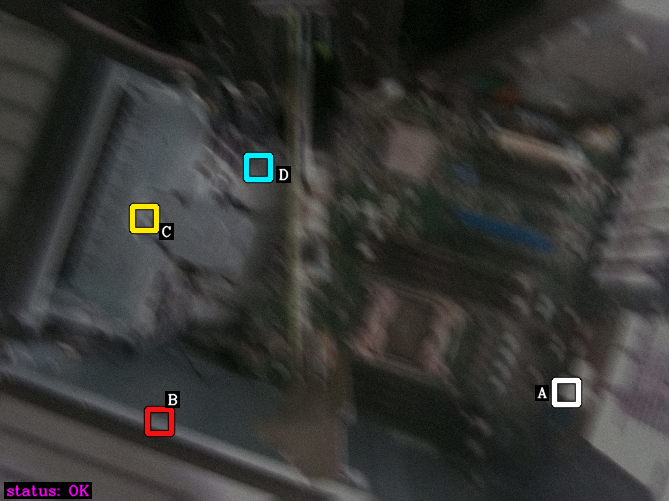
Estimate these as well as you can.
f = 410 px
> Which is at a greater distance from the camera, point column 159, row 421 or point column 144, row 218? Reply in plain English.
Point column 144, row 218 is farther.
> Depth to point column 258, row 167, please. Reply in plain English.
About 37.9 centimetres.
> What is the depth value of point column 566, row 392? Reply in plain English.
Somewhere near 35.0 centimetres.
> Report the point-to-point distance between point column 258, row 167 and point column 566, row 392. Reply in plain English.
Roughly 33.6 centimetres in a straight line.
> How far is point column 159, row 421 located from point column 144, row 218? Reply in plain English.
Somewhere around 15.1 centimetres.
